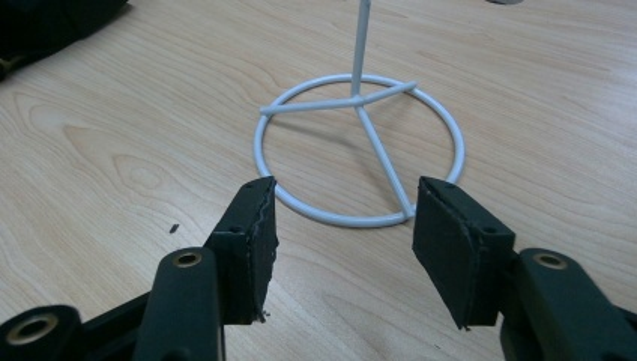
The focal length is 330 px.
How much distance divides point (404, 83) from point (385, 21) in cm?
11.8

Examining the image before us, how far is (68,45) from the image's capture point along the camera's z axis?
0.990 ft

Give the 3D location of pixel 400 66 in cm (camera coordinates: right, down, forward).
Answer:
(6.8, -9.4, 27.0)

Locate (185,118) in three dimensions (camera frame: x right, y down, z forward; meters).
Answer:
(-0.096, -0.045, 0.236)

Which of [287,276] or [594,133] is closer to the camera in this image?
[287,276]

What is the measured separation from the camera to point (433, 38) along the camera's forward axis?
0.297 metres

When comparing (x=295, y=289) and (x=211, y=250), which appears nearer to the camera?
(x=211, y=250)

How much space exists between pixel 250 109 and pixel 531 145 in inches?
7.62

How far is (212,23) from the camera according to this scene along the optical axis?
0.323 m

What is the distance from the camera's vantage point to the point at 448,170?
7.87 inches

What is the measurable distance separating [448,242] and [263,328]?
0.100 metres

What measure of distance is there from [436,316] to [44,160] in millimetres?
255

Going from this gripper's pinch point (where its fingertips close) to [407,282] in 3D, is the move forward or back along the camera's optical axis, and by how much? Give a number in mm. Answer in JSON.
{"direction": "forward", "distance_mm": 45}

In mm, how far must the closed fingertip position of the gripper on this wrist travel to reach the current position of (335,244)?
64

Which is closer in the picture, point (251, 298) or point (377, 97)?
point (251, 298)

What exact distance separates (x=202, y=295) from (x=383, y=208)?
13.9cm

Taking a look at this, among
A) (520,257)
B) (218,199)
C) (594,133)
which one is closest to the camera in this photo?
(520,257)

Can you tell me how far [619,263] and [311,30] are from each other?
0.282 metres

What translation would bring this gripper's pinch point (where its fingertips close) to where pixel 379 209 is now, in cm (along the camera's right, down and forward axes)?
(2.6, 1.0, 7.1)

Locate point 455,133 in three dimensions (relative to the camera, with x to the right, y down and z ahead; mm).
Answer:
(90, -31, 213)

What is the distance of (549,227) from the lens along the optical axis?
0.174 m

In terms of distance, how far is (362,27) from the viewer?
0.553 ft

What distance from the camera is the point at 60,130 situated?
232mm

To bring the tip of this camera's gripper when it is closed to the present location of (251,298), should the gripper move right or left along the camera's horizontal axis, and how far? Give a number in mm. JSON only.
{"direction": "left", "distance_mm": 24}

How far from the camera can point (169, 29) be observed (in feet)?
1.044

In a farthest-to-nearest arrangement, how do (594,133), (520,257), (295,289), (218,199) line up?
(594,133)
(218,199)
(295,289)
(520,257)

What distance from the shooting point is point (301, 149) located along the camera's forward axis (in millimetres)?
214
